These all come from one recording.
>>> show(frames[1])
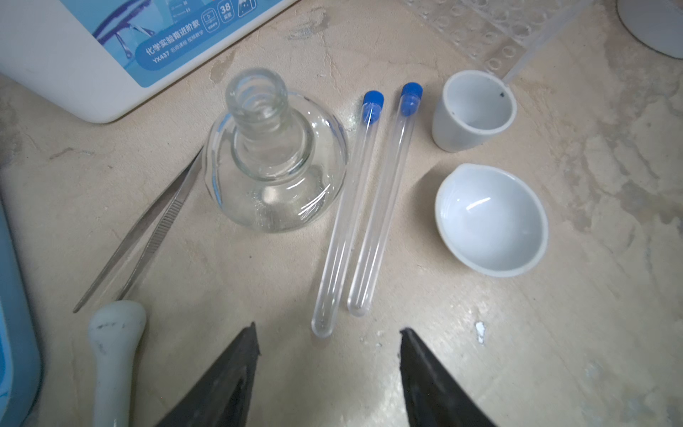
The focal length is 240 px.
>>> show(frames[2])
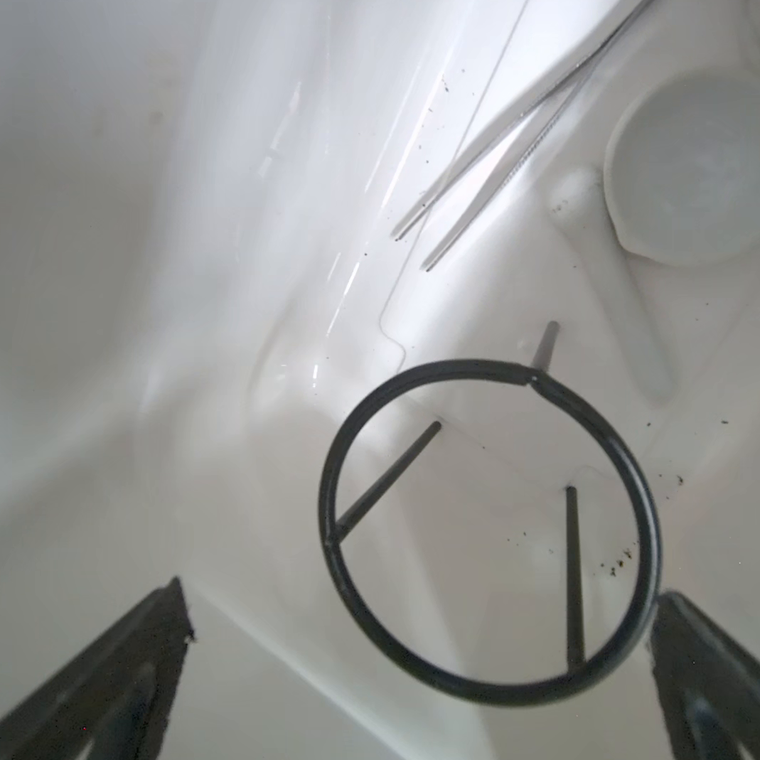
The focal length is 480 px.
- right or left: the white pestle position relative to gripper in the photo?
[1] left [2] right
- [2]
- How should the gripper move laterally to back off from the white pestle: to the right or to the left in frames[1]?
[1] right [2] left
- [1]
